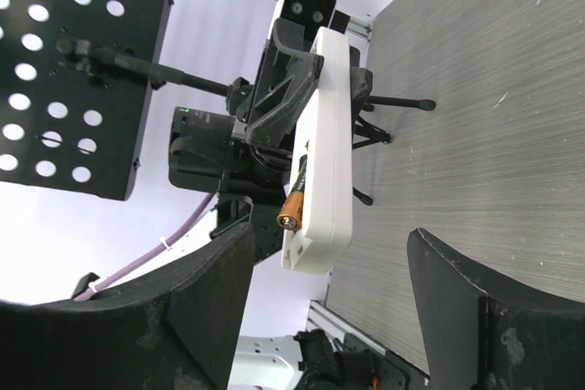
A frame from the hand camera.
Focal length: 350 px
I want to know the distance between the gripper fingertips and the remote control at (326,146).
3.9 centimetres
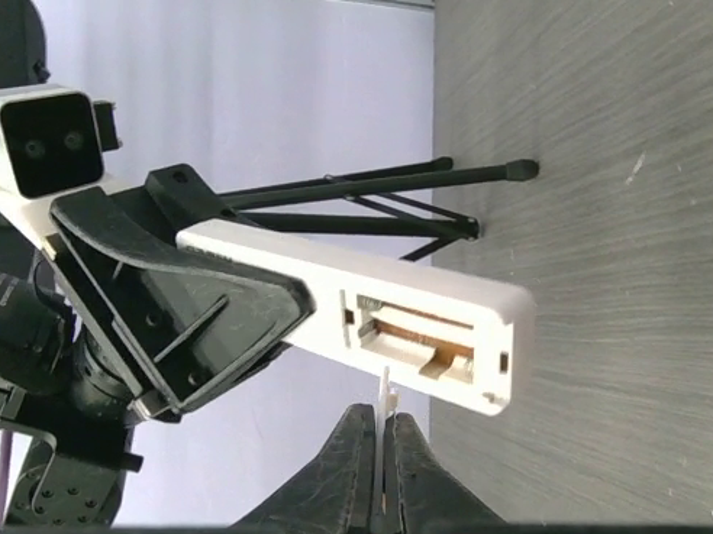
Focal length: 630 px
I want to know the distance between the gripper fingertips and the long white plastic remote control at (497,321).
4.5 centimetres
